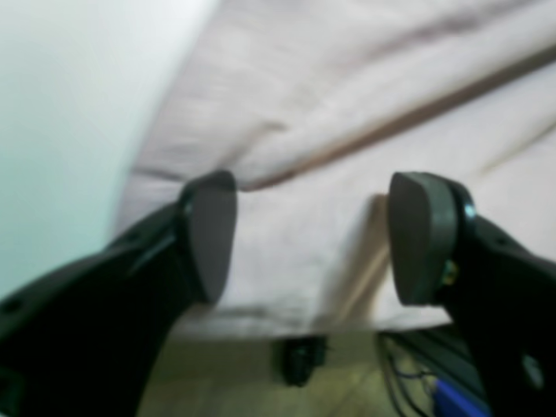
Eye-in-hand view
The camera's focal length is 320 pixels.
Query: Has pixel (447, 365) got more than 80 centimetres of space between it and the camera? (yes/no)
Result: no
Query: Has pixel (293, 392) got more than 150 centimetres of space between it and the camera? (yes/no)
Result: no
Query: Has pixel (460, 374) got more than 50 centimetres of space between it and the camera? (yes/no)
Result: no
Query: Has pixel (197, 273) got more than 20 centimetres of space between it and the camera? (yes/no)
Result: no
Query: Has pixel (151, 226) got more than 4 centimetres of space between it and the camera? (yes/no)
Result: yes
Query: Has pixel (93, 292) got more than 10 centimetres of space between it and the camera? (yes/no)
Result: no
